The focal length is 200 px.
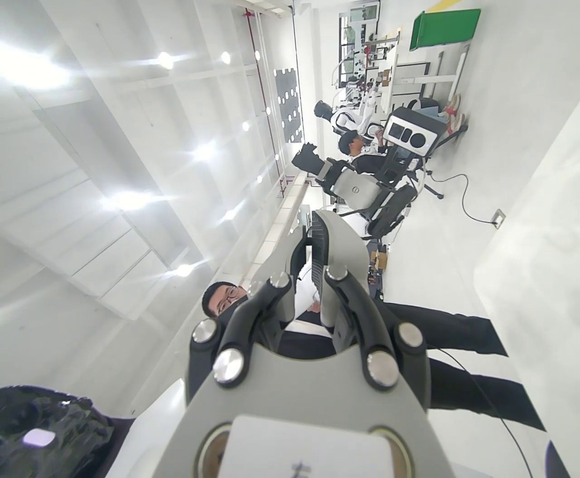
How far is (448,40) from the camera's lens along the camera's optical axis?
1769mm

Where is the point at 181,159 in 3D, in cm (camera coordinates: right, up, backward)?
(-209.4, 107.8, -336.1)

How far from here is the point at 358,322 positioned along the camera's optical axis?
0.233ft

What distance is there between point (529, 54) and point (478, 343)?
1.61 meters

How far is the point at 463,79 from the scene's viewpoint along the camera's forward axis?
1.86m

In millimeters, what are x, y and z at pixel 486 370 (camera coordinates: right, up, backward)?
(1072, -880, -1210)

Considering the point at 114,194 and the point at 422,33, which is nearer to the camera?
the point at 422,33

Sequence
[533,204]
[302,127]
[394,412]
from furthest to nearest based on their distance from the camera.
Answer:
[302,127] → [533,204] → [394,412]

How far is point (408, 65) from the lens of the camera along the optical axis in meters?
2.67

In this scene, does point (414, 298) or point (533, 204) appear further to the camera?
point (414, 298)

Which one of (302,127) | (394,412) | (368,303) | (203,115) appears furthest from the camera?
(302,127)

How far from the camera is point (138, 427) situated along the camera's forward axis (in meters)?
0.35

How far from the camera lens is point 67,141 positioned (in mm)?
2196

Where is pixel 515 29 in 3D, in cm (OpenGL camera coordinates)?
(131.9, 123.2, -126.4)

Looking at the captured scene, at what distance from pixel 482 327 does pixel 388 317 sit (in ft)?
3.56

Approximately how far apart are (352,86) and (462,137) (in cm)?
404.0

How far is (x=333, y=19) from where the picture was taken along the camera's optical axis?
4622 mm

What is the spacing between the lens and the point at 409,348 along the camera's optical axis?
66 millimetres

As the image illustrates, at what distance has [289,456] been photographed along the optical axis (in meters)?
0.04

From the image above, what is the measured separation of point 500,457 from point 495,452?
1.63 inches

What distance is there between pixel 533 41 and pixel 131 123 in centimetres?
395.4

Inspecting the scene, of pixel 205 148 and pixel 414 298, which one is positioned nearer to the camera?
pixel 414 298

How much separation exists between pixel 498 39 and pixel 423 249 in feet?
6.35
